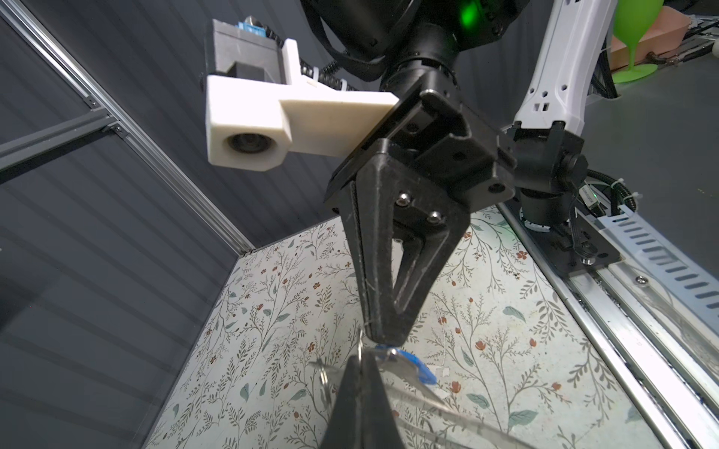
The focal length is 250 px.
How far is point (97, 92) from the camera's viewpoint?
571mm

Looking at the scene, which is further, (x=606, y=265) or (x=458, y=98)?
(x=606, y=265)

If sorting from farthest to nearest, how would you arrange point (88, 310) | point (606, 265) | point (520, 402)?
1. point (88, 310)
2. point (606, 265)
3. point (520, 402)

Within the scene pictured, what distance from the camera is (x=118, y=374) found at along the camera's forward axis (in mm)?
479

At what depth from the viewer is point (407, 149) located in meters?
0.131

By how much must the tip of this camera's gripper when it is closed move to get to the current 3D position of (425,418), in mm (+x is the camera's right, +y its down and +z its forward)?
(77, 159, 198)

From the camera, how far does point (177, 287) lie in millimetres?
628

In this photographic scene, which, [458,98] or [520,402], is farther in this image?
[520,402]

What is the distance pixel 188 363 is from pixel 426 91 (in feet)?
2.269

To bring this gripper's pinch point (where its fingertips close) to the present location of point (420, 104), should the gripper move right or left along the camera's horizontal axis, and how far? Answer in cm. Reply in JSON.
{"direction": "right", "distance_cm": 2.8}

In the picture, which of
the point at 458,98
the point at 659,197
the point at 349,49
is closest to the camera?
the point at 458,98

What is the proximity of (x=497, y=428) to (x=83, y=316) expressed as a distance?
678 millimetres

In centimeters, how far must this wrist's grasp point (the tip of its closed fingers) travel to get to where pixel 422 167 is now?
9.3

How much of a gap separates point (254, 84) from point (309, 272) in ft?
1.673

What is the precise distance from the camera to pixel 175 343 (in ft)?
1.920

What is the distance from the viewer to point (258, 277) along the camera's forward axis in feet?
2.184

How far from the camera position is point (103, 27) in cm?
51.5

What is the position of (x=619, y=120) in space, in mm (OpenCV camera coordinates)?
(481, -182, 467)

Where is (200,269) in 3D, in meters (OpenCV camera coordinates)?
(-0.444, 0.117, 0.702)

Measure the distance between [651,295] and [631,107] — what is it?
15.61 inches

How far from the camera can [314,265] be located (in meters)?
0.589

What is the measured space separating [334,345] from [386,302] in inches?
13.34

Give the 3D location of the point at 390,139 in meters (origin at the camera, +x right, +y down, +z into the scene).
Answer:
(0.016, -0.041, 0.130)

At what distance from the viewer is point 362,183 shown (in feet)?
0.417

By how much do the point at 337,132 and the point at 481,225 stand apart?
391 mm

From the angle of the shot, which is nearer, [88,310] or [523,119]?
[523,119]

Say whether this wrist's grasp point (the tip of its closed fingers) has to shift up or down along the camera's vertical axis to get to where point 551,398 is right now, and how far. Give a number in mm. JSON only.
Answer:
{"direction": "down", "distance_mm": 114}
